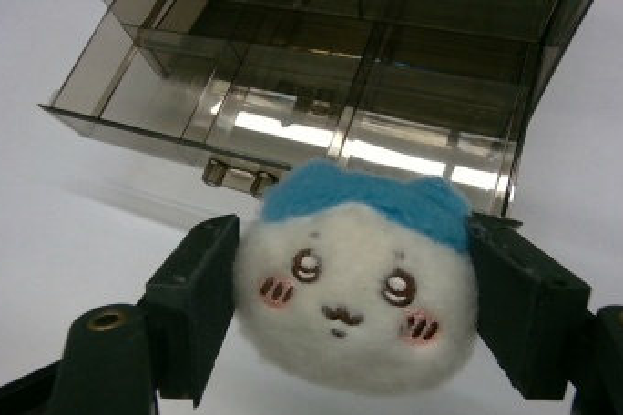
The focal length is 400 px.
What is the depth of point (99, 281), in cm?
22.0
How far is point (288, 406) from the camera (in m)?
0.178
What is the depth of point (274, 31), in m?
0.201
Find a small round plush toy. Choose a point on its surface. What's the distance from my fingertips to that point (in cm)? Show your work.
Where the fingertips would meet: at (345, 241), depth ≈ 11.2 cm
Small round plush toy: at (356, 279), depth ≈ 7.6 cm
Ahead = object depth − fingertip depth = 7.6 − 11.2 = -3.6 cm
Right of the fingertips ≈ -0.1 cm
Down from the fingertips ≈ 0.5 cm
Total distance = √(ahead² + right² + down²) = √((-3.6)² + (-0.1)² + 0.5²) = 3.6 cm
